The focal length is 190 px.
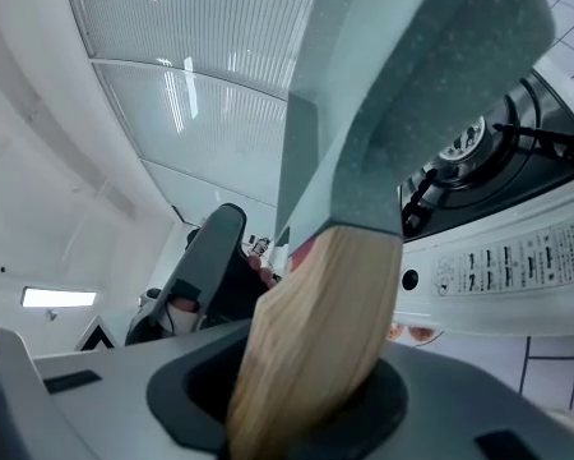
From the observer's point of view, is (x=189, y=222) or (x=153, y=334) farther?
(x=189, y=222)

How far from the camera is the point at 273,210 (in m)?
1.932

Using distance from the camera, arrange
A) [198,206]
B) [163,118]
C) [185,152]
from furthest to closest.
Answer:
[198,206] → [185,152] → [163,118]

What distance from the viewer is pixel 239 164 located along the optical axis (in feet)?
4.526

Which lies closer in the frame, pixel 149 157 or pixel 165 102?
pixel 165 102

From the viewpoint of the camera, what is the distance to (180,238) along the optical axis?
3.315 metres

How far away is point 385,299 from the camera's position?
0.190ft

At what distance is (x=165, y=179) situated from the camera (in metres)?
1.928

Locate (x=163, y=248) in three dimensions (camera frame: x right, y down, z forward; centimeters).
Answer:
(-222.7, 33.7, 315.8)

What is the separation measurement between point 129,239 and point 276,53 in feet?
12.390

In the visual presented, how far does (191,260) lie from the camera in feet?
0.400

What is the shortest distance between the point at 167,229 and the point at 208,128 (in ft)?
9.245

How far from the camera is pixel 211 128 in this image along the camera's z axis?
1100 mm

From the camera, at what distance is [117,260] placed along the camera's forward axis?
2778 millimetres

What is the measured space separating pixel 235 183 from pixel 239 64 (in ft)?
3.424

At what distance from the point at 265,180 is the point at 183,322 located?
1.451 m

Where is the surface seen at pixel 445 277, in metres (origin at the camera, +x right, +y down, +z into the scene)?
(0.141, 0.043, 0.142)

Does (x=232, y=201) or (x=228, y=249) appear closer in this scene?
(x=228, y=249)

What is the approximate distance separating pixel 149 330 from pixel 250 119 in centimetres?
110.1

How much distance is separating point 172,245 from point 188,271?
371.0cm

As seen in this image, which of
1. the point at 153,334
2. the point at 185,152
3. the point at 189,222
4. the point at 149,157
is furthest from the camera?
the point at 189,222

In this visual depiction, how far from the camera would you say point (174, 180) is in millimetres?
1911

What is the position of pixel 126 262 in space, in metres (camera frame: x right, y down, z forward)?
(-2.849, 0.584, 2.852)
